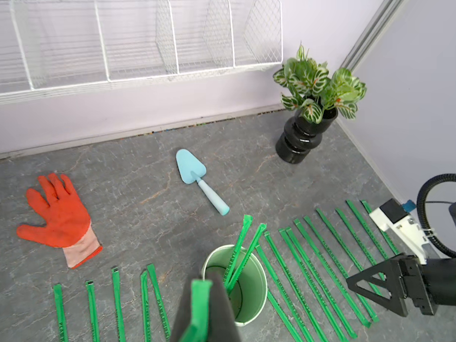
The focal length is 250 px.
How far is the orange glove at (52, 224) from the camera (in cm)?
56.5
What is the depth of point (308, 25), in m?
0.66
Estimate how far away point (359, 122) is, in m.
0.82
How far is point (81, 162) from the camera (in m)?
0.65
